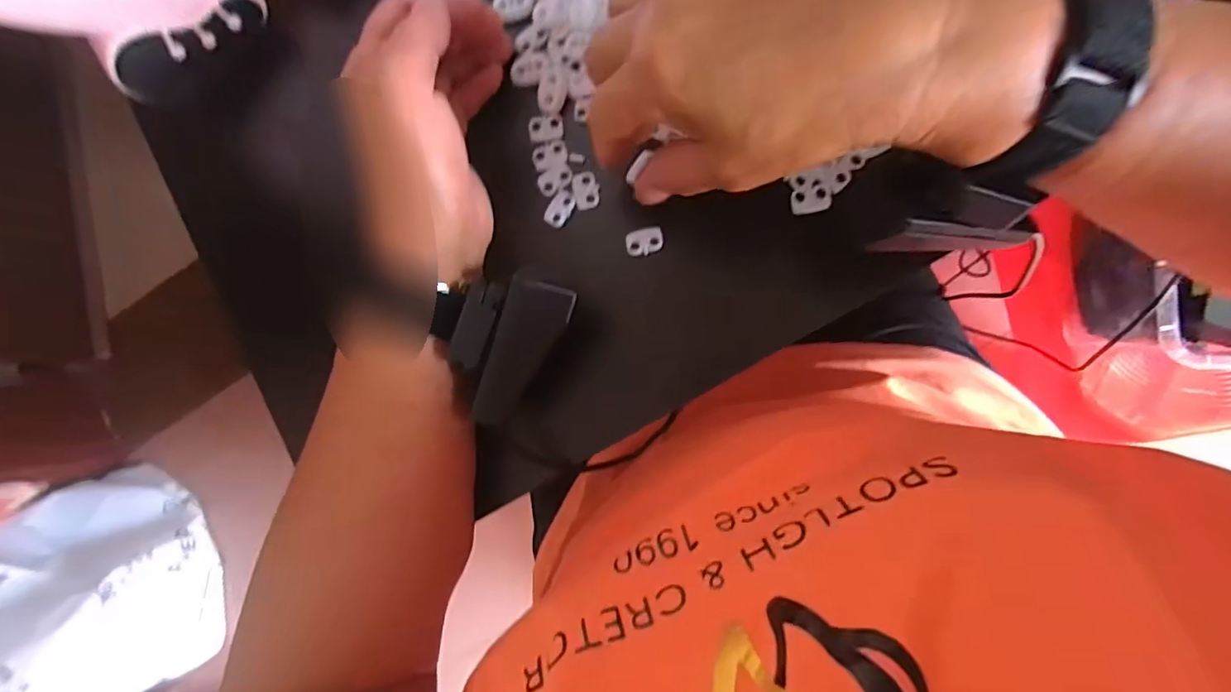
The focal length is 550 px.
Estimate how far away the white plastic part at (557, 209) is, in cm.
29.3
